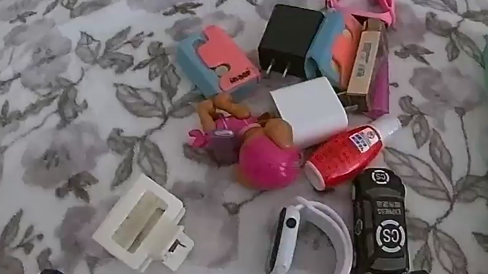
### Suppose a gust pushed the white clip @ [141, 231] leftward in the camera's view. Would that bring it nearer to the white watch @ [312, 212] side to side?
No.

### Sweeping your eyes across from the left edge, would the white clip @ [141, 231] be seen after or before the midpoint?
Before.

